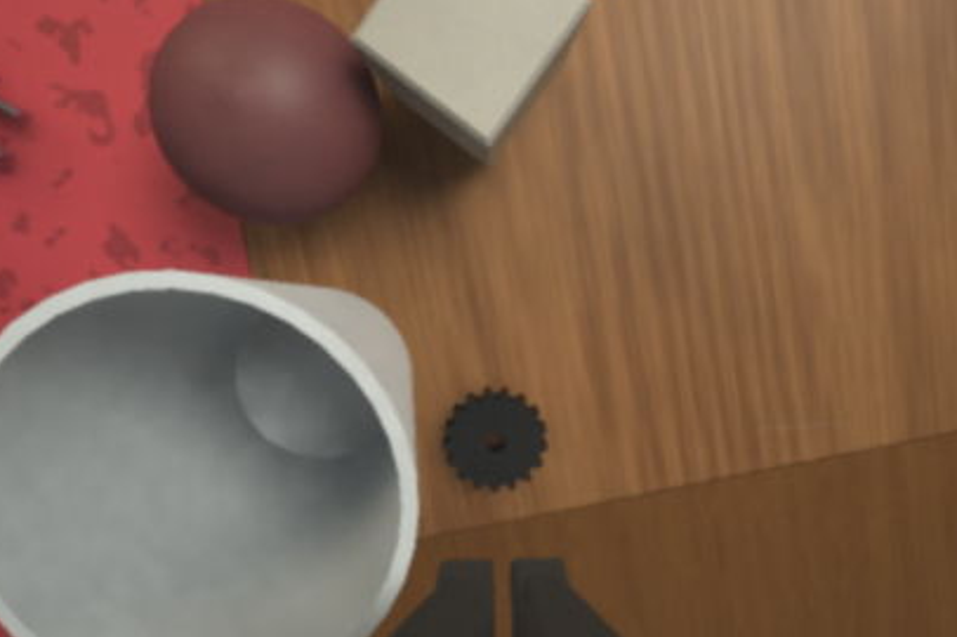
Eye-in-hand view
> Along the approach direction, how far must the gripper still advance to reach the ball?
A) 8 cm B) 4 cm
B)
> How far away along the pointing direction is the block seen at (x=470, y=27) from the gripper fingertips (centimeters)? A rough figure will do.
4 cm
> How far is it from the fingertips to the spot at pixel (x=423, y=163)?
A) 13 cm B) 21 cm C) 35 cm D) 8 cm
A)
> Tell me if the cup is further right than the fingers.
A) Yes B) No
B)
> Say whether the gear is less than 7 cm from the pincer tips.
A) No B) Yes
A)
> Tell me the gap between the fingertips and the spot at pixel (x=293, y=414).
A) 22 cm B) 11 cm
B)
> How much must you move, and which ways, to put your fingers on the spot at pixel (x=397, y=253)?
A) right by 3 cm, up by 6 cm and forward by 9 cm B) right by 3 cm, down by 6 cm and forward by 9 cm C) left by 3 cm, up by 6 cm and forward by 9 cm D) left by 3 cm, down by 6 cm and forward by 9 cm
C)
